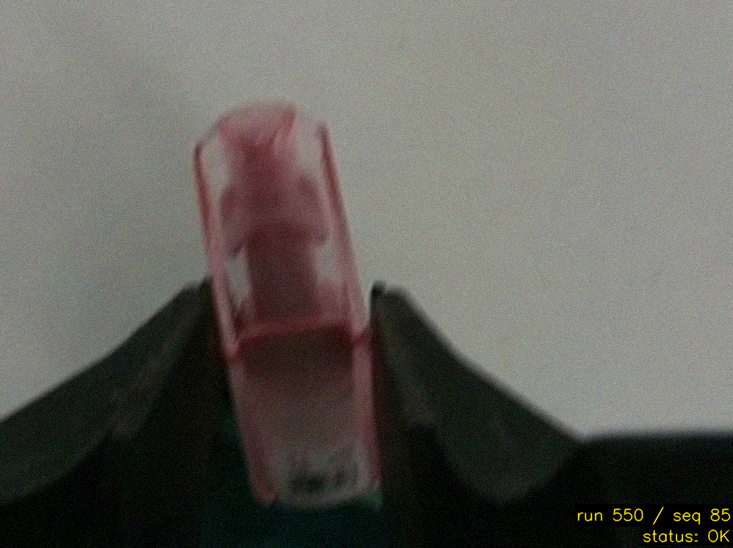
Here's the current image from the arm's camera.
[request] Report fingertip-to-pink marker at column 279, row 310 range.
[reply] 0.013 m
